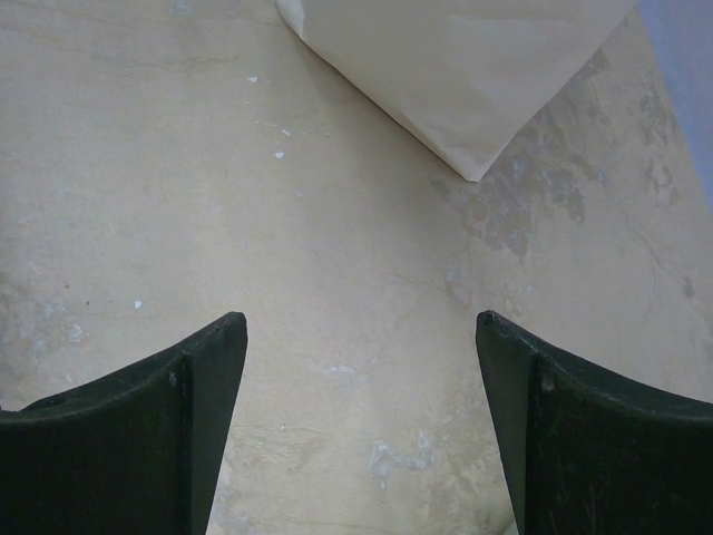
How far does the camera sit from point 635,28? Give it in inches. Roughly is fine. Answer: 20 in
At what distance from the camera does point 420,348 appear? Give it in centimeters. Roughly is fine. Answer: 38 cm
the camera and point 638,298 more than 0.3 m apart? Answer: Yes
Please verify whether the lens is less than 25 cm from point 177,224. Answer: No
